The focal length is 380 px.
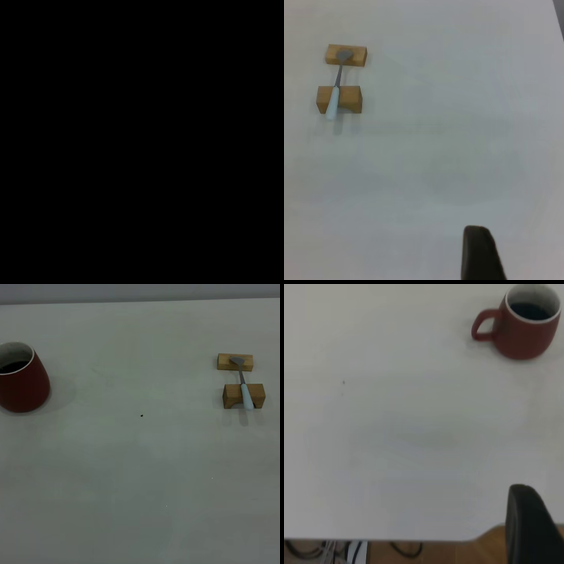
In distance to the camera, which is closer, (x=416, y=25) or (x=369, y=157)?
(x=369, y=157)

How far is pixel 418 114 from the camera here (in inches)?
23.15

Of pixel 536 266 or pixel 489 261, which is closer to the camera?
pixel 489 261

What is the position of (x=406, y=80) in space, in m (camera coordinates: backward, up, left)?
(-0.619, 0.096, 0.028)

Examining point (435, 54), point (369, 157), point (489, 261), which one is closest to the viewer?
point (489, 261)

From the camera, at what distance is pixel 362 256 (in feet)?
1.569

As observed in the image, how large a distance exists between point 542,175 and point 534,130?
0.075m

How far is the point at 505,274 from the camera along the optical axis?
476 millimetres

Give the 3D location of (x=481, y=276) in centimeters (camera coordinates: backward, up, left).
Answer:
(-9.3, -3.3, -1.4)

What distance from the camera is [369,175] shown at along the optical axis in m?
0.534

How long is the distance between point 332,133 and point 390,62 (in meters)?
0.160

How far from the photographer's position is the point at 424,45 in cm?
65.7

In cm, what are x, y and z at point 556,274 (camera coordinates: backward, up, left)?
(-48.0, -16.5, -16.2)

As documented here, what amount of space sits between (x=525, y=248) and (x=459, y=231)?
0.275 feet

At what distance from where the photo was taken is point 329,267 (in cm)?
46.9

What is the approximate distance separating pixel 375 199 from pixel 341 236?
2.57 inches

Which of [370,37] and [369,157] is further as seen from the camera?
[370,37]

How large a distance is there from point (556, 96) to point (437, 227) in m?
0.284

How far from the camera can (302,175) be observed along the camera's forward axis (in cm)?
52.9

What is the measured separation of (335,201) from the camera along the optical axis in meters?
0.512

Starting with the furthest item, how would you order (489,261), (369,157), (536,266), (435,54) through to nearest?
(435,54) > (369,157) > (536,266) > (489,261)

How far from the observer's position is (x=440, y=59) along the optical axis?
0.643 metres

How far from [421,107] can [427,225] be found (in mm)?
189
